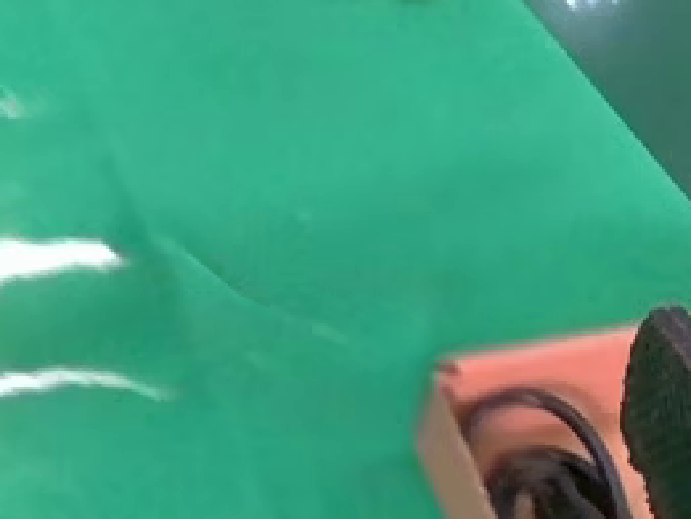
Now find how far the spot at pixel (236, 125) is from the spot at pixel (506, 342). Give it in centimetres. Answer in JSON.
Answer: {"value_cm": 16.7}
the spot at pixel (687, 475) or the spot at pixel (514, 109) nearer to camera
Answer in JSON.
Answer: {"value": "spot at pixel (687, 475)"}
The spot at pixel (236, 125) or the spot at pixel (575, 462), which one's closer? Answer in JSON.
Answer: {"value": "spot at pixel (575, 462)"}
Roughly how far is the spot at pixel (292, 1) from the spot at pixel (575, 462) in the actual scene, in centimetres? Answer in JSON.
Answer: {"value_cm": 31.4}
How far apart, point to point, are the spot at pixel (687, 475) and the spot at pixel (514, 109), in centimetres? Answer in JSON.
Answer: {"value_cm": 48.0}
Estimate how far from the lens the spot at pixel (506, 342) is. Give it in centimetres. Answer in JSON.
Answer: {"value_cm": 49.6}
